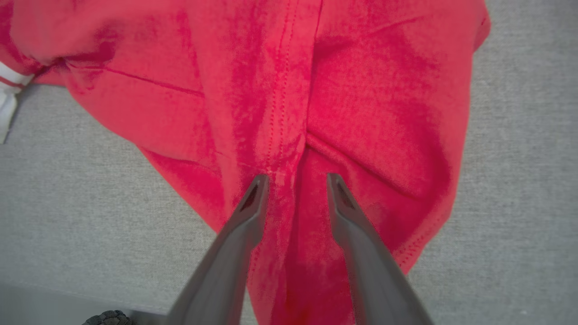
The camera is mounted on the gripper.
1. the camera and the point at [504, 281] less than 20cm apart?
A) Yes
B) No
A
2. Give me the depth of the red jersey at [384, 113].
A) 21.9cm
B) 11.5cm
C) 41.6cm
B
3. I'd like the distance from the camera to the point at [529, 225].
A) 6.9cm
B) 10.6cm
B
